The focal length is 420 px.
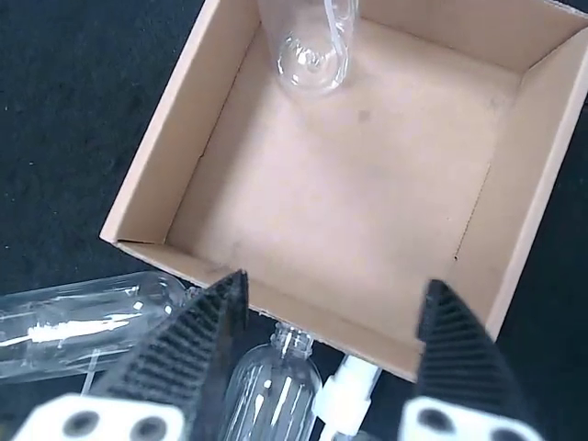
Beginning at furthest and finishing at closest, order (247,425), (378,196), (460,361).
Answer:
(378,196)
(247,425)
(460,361)

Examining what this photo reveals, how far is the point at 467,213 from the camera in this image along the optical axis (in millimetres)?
208

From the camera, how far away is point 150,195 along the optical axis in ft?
0.597

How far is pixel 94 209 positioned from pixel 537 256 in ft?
0.746

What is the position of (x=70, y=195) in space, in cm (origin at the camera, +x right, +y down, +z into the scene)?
(-11.7, -1.1, 22.6)

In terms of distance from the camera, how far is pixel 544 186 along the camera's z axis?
0.154m

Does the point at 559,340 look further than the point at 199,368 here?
Yes

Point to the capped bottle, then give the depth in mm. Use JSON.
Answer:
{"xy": [308, 41], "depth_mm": 216}

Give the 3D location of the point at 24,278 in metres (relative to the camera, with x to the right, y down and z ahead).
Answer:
(-0.142, 0.034, 0.226)

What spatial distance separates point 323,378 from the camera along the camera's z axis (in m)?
0.208

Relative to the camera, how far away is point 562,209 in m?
0.203

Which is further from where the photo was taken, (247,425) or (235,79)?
(235,79)

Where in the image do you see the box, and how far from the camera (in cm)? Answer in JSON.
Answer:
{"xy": [367, 184], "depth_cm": 21.2}

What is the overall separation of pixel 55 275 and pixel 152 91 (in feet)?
0.365

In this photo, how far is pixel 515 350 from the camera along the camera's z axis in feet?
0.665

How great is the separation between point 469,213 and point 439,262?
0.094 ft

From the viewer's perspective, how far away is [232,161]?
217mm

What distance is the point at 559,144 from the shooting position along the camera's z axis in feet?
0.508

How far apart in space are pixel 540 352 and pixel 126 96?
0.247 meters
